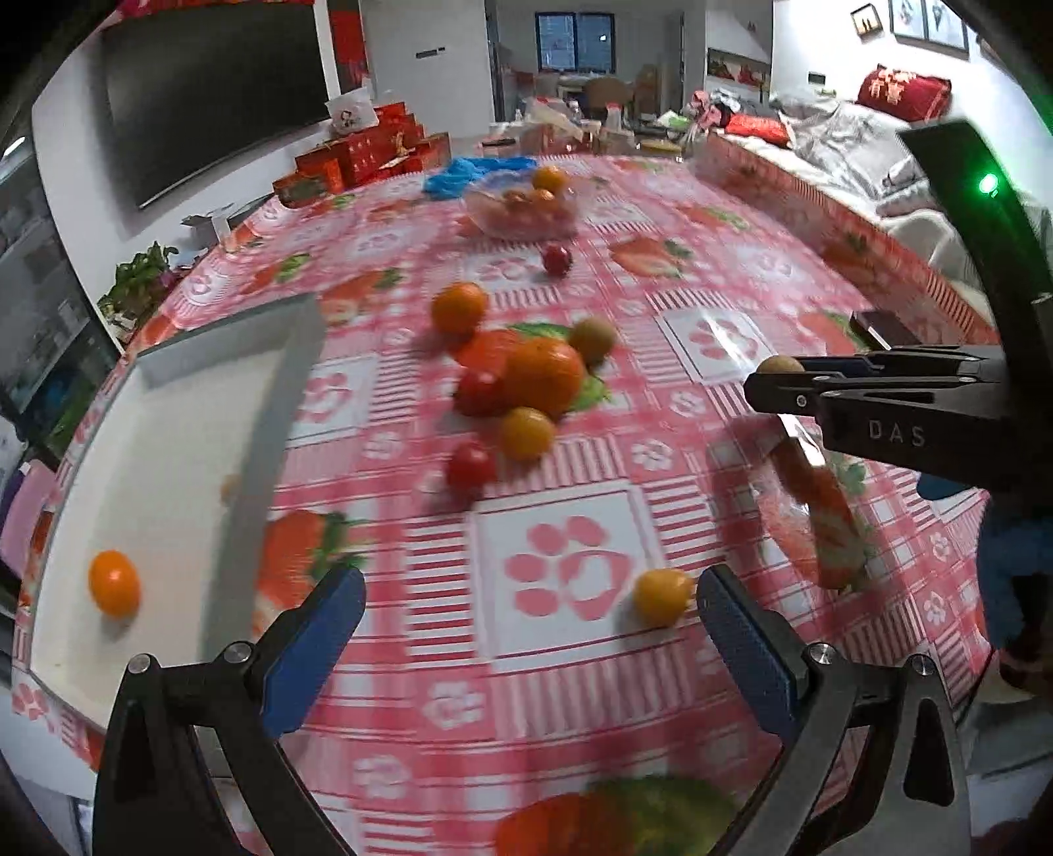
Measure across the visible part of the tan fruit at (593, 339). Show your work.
True size: about 2.5 cm
Endpoints: (579, 320), (607, 357)
Apparent size = sqrt((607 - 579)^2 + (357 - 320)^2) = 46 px
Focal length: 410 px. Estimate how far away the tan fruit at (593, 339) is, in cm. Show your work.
Distance from the camera = focal length * true size / apparent size = 410 * 2.5 / 46 = 22.3 cm
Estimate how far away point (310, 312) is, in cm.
23.6
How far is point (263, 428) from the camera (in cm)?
17.2
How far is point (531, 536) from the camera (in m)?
0.163
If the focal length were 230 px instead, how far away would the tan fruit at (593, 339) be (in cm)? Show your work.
Distance from the camera = focal length * true size / apparent size = 230 * 2.5 / 46 = 12.5 cm
